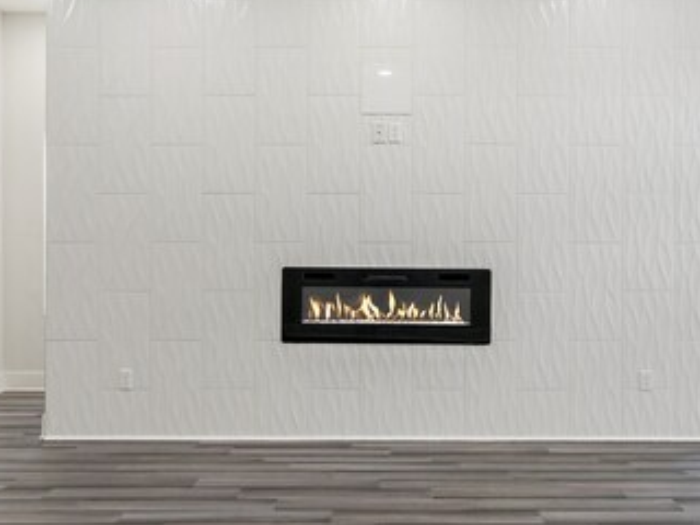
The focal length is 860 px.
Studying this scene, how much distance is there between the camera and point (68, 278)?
522cm

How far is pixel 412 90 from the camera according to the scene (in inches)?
200

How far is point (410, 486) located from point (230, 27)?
9.35ft

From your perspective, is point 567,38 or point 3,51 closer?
point 567,38

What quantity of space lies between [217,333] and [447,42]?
2.21 m

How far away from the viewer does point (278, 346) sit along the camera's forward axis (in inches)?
204

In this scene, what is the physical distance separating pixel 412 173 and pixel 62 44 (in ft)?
7.29

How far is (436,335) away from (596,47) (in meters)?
1.97

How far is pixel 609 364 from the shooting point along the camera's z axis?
507 centimetres

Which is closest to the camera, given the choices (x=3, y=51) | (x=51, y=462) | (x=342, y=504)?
(x=342, y=504)

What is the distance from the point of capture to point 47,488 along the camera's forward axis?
420cm

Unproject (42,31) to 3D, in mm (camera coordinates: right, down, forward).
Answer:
(-2475, -1869, 7026)

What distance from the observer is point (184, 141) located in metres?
5.17

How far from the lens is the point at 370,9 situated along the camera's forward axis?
5.09 meters

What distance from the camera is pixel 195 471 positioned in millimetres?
4465

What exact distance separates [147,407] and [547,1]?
3.40m

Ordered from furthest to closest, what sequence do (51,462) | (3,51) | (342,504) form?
(3,51), (51,462), (342,504)

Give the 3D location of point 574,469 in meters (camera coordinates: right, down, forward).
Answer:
(1.15, 1.06, 4.41)

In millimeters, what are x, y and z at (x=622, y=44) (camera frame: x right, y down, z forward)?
(1630, -1302, 5033)

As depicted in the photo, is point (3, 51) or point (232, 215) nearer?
point (232, 215)

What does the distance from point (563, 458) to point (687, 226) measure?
1581 mm

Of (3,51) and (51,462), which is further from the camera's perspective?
(3,51)

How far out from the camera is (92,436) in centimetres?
523
